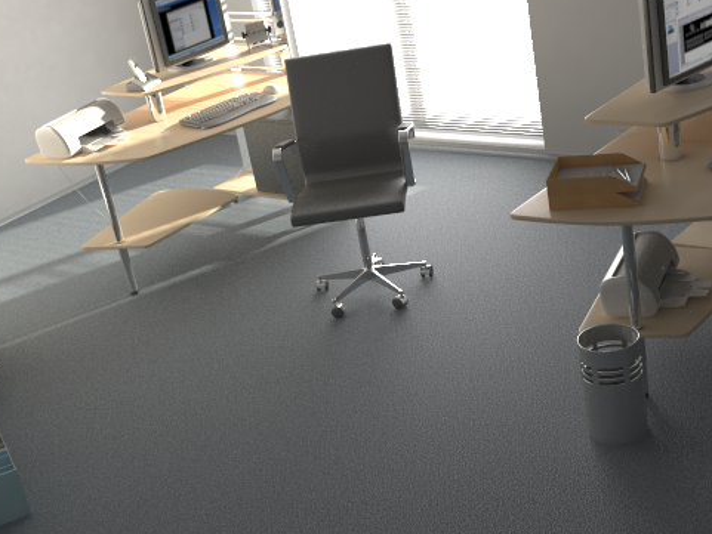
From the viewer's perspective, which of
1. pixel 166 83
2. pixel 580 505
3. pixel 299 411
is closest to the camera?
pixel 580 505

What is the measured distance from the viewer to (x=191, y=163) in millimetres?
8325

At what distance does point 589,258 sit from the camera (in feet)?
19.4

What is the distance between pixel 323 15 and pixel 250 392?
3.32 metres

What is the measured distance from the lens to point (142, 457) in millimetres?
4980

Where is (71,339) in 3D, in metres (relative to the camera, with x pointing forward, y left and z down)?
(6.13, 1.33, 0.34)

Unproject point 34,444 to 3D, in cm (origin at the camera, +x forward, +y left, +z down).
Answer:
(524, 129, 71)

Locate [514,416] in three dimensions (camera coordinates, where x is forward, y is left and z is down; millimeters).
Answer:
(4770, -578, 546)

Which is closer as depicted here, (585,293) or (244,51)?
(585,293)

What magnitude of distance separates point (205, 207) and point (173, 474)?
6.90 ft

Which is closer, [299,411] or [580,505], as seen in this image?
[580,505]

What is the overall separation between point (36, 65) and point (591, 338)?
4633 millimetres

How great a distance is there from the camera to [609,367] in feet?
14.3

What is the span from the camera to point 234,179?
7426 mm

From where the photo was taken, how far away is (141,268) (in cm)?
681

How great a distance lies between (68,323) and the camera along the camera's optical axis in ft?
20.7

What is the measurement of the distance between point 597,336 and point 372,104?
182cm

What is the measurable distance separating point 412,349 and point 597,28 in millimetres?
2242

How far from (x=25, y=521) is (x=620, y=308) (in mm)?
2276

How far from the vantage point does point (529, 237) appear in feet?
20.6

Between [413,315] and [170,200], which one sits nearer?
[413,315]

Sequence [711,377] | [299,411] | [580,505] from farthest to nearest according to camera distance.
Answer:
[299,411] → [711,377] → [580,505]

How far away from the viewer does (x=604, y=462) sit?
4389mm
